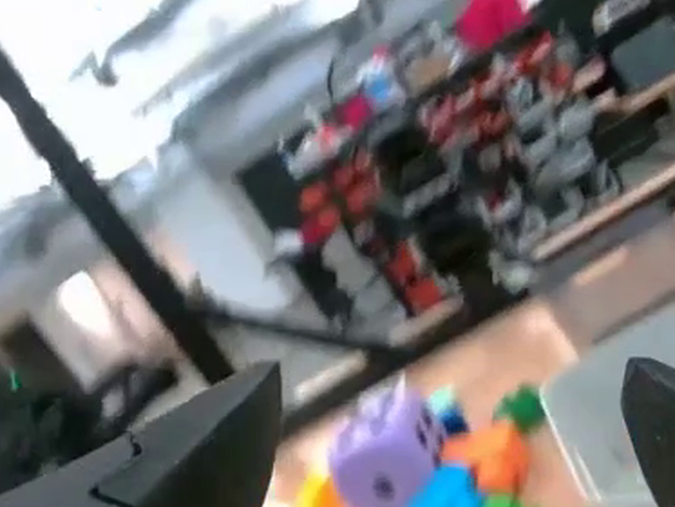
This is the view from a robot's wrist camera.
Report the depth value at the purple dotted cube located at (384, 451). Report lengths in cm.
about 44.6 cm
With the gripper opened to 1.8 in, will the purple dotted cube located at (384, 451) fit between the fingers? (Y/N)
N
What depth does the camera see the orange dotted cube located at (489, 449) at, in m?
about 0.431 m
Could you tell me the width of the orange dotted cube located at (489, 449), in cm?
about 6.3 cm
